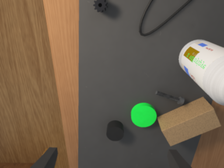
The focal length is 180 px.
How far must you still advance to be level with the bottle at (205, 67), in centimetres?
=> approximately 11.8 cm
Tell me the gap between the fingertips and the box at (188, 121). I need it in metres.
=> approximately 0.236 m
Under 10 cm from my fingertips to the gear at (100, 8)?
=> no
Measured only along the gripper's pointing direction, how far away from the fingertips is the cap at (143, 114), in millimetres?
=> approximately 206 mm
